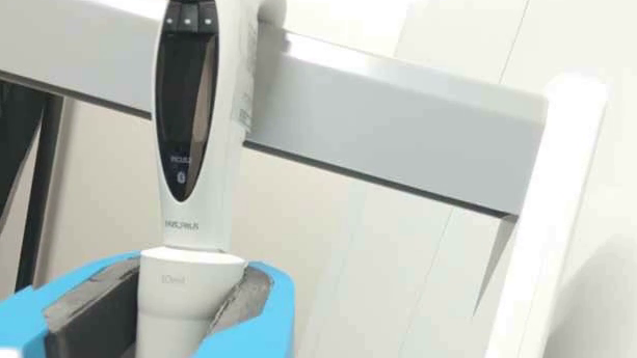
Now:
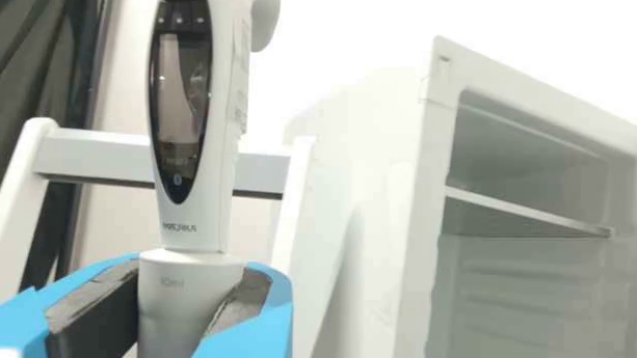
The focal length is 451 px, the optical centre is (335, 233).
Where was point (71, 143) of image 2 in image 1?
[35, 2]
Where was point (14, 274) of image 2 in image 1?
out of view
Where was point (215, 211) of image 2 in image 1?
moved
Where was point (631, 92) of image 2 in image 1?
out of view
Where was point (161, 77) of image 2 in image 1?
moved
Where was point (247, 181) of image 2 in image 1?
[434, 167]
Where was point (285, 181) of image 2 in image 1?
[525, 184]
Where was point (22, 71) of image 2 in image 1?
out of view
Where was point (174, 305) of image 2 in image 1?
moved
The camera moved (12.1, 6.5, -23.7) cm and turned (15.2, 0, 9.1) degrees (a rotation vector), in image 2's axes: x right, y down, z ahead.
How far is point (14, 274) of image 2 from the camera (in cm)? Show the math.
Same point in image 1: out of view, so can't triangulate
Depth by eye ≈ 43.3 cm
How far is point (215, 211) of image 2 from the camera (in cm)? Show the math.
Same point in image 1: it moved, so can't triangulate
Depth by eye ≈ 12.2 cm
